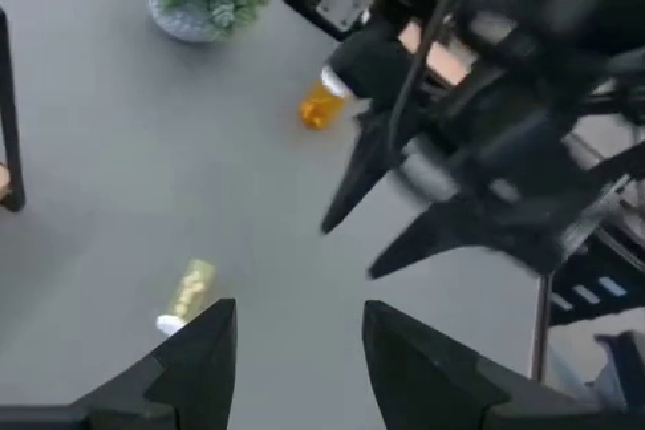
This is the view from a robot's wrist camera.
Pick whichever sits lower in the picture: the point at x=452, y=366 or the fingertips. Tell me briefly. The point at x=452, y=366 is lower in the picture.
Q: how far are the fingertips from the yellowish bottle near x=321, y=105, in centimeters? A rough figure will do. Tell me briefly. I'd put it at 40 cm.
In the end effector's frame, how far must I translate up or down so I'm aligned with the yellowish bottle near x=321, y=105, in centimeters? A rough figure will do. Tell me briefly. It's 4 cm up in the gripper's frame.
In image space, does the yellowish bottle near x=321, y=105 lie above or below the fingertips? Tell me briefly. The yellowish bottle near x=321, y=105 appears above the fingertips in the frame.
